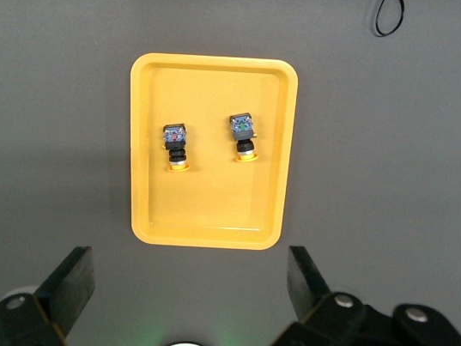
<question>the yellow tray how wide</question>
<answer>about 0.267 meters</answer>
<question>how far away is the yellow tray from the camera in this shot</question>
<answer>about 0.558 meters</answer>
